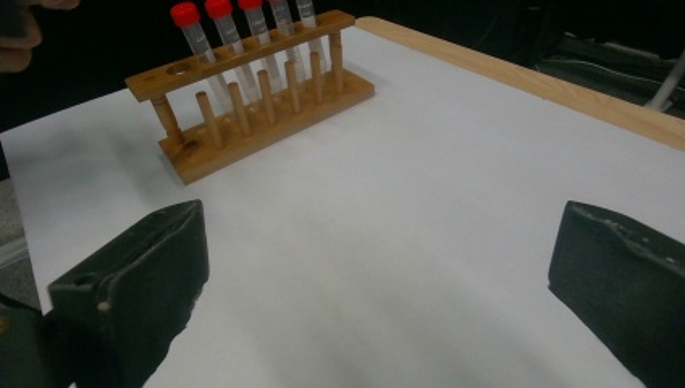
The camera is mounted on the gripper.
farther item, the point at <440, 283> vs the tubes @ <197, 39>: The tubes @ <197, 39>.
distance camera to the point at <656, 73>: 61.6 in.
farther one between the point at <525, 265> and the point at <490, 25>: The point at <490, 25>.
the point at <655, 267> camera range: 2.5 in.
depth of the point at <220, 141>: 13.5 in.
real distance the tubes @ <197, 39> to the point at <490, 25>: 55.9 in.
